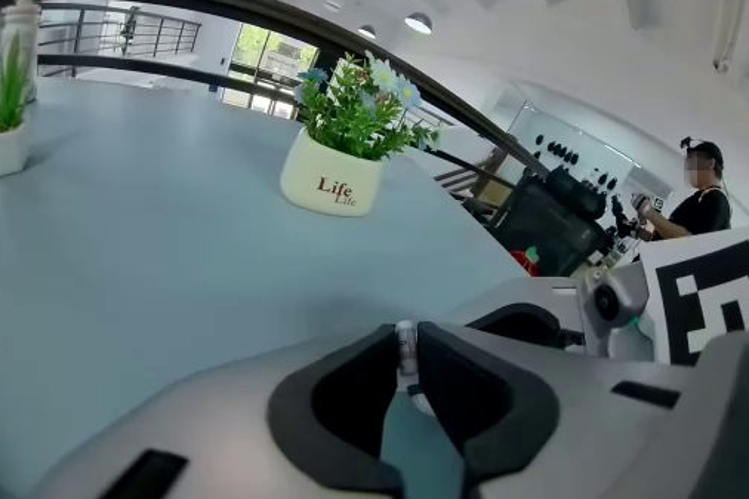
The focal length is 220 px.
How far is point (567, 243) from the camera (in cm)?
99.6
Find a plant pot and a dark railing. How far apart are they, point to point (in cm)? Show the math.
Plant pot: pixel (320, 179), depth: about 23.7 cm
Dark railing: pixel (330, 51), depth: about 51.1 cm
Gap in the image plane: about 42.7 cm
Depth gap = 51.1 - 23.7 = 27.4 cm
Straight-line distance = sqrt(gap in the image plane^2 + depth gap^2) = sqrt(42.7^2 + 27.4^2) = 50.7 cm
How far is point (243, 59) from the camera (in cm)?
376.9
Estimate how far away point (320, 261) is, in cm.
19.8
